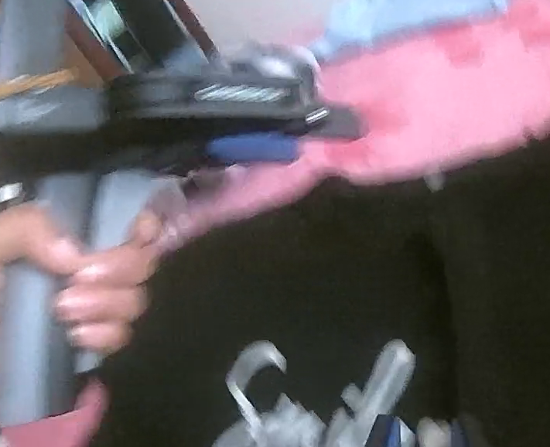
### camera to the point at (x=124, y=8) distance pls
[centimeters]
241.9 cm

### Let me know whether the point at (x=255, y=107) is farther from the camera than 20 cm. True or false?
true

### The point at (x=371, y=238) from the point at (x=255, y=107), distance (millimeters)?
166 mm

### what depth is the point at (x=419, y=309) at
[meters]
0.307 m

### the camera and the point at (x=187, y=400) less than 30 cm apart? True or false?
false

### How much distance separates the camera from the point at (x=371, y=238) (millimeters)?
386 mm

